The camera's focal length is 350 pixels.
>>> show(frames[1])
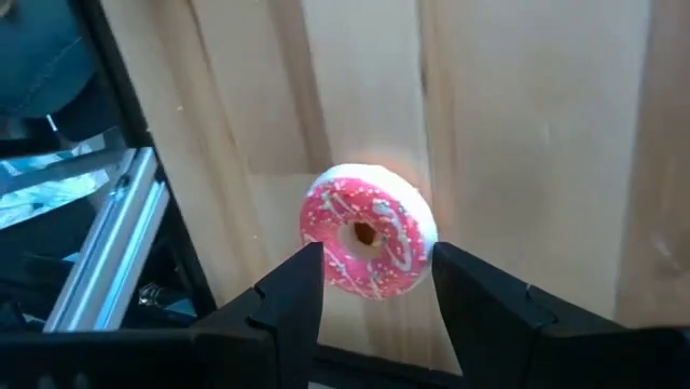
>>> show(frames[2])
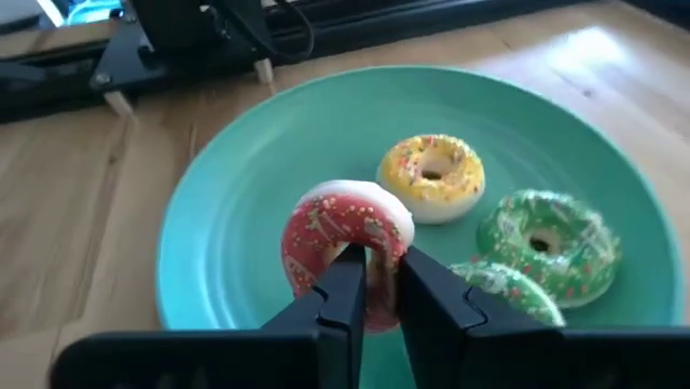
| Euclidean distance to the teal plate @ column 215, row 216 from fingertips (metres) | 0.09 |
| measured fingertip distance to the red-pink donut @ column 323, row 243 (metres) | 0.02 |
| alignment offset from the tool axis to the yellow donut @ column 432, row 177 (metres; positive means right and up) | [0.03, 0.01] |
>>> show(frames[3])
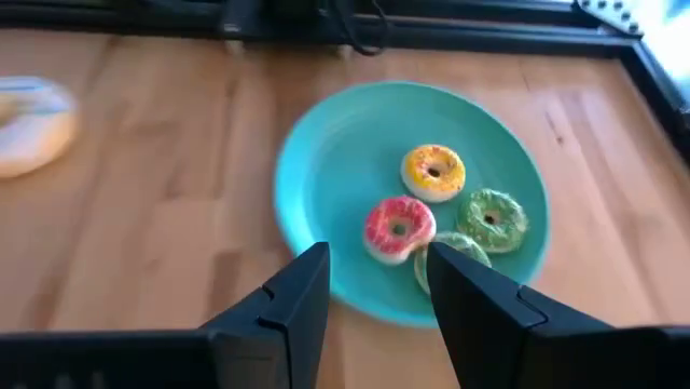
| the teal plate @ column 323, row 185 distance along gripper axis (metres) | 0.15 |
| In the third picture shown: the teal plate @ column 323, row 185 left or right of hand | left |
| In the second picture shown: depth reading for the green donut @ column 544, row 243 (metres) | 0.13 |
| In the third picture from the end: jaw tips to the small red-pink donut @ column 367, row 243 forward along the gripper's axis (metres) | 0.01 |
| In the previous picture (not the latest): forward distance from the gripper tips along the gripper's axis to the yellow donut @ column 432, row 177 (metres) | 0.06 |
